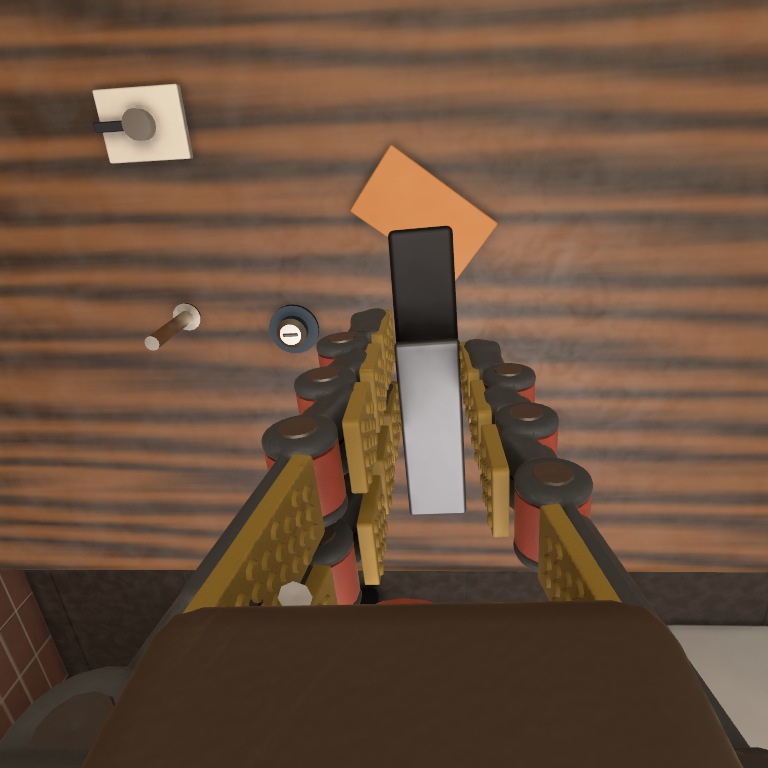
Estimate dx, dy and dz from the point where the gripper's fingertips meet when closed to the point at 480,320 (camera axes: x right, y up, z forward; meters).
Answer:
(0.099, 0.077, 0.465)

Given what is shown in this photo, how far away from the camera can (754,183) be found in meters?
0.554

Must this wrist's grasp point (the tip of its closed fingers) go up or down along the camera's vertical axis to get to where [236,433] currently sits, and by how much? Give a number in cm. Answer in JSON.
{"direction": "down", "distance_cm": 6.3}

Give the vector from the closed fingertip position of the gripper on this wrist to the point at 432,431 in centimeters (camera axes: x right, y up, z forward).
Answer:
(0.3, -1.4, 2.4)

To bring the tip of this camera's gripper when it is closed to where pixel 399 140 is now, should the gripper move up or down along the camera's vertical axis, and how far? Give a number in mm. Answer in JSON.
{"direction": "up", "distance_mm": 255}

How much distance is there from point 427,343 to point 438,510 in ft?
0.225

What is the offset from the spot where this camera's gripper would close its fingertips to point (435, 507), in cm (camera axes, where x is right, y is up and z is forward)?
(0.6, -4.5, 3.8)

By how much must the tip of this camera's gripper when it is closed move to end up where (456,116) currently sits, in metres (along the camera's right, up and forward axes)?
(0.060, 0.274, 0.378)

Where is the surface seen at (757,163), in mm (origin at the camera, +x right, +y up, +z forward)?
(378, 223, 546)

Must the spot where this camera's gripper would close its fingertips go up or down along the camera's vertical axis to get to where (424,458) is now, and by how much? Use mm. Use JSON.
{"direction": "down", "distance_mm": 25}

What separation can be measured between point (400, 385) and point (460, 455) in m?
0.035

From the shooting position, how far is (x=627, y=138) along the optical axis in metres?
0.544

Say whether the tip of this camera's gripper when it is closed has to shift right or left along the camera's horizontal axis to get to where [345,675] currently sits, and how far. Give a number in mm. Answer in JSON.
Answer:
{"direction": "left", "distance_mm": 16}

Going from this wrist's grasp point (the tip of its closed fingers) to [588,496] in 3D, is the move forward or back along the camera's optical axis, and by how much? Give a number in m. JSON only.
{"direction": "back", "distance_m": 0.067}

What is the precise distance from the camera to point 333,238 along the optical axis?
23.82 inches

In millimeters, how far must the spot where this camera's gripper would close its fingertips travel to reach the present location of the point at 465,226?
453

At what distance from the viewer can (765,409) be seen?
656 millimetres

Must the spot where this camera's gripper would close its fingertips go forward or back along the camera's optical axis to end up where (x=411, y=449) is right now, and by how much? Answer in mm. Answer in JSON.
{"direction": "forward", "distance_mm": 28}

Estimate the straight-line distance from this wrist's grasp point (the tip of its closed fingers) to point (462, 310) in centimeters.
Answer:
47.6

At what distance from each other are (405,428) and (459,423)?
0.063 ft
